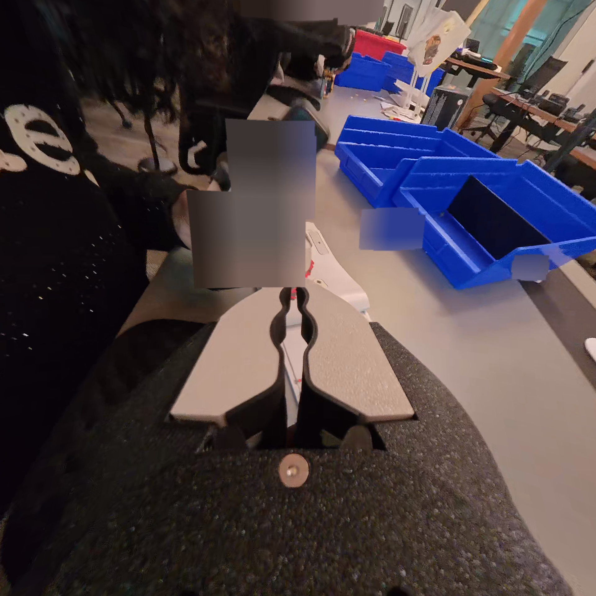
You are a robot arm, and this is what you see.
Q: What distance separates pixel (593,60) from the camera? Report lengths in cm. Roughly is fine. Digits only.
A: 367
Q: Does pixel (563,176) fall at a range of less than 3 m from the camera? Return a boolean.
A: True
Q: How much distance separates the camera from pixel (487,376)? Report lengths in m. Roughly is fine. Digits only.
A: 0.30
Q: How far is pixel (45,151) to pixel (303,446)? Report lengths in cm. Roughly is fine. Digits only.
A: 31
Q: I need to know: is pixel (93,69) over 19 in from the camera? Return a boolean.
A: False
